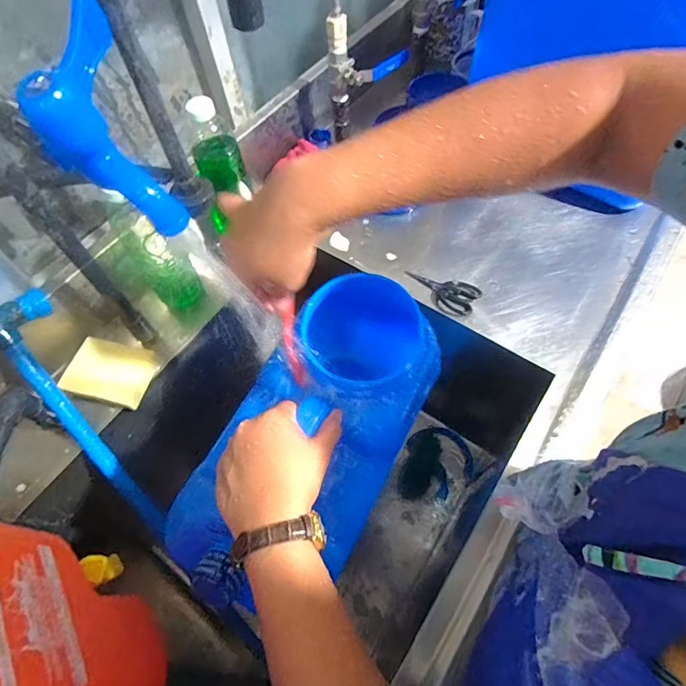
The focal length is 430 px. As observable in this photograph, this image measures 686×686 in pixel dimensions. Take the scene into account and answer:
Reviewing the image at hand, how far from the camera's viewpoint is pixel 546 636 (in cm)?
23.6

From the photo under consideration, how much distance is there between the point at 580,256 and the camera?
62.7 cm

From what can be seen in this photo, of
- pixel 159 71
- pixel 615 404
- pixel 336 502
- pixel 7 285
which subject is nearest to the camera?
pixel 336 502

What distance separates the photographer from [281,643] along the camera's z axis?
0.258 meters

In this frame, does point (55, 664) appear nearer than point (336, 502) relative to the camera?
Yes

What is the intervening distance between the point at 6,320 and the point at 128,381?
13.9cm

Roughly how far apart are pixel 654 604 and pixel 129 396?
20.68 inches

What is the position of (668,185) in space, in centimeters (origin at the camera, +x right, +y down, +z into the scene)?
(18.0, -8.7, 23.8)

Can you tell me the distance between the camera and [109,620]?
34.8 cm

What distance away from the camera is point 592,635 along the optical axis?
21.6 centimetres

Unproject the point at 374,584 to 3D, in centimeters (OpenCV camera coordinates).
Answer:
(5.4, 42.1, 75.2)

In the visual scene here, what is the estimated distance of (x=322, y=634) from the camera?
10.29 inches

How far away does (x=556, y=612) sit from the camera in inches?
9.57

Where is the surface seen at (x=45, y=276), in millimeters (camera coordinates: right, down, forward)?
(-438, -98, 634)

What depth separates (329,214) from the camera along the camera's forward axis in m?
0.299

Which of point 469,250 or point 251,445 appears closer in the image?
point 251,445

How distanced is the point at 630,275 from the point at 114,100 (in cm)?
75.6

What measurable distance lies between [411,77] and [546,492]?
76.7 cm

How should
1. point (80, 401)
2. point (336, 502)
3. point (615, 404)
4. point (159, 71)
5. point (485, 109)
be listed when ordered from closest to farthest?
point (485, 109)
point (336, 502)
point (80, 401)
point (159, 71)
point (615, 404)

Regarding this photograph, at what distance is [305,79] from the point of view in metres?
0.696

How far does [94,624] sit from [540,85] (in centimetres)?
48.9

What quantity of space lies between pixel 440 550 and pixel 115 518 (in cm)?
53.8
